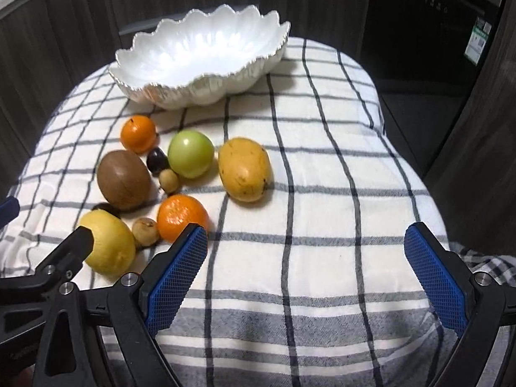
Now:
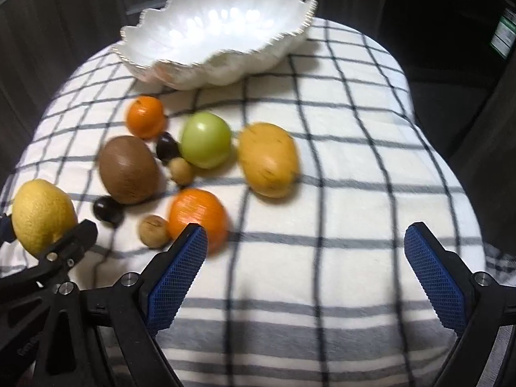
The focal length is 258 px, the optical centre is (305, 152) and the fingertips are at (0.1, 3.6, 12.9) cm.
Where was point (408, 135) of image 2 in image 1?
[374, 145]
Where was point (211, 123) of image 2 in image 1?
[194, 138]
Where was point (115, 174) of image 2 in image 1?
[112, 183]
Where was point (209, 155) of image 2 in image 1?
[193, 166]
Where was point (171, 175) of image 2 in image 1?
[160, 184]
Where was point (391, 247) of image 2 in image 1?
[355, 244]
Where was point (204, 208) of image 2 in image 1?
[188, 210]
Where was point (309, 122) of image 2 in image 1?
[283, 136]
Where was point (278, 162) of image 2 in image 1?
[251, 171]
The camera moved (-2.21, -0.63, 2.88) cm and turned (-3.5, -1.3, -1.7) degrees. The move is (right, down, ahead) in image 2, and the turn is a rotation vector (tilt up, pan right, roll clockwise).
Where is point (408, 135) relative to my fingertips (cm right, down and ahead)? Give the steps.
Same point in image 1: (374, 145)
Lens distortion: too large to triangulate
Estimated depth ≈ 26.1 cm
Right of the camera ≈ 11.0 cm
Down from the camera ≈ -1.7 cm
From the fingertips = (right, down, depth) − fingertips = (11.0, -1.7, 26.1) − (0.1, 3.6, 12.9) = (10.9, -5.3, 13.2) cm
Is that point where the fingertips would close? no
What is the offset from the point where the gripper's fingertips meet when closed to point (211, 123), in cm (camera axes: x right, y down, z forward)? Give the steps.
Same point in image 1: (194, 138)
Lens distortion: too large to triangulate
Estimated depth ≈ 20.3 cm
Right of the camera ≈ -7.8 cm
Down from the camera ≈ -2.4 cm
From the fingertips = (right, down, depth) − fingertips = (-7.8, -2.4, 20.3) − (0.1, 3.6, 12.9) = (-7.9, -6.0, 7.4) cm
Is that point where the fingertips would close? no
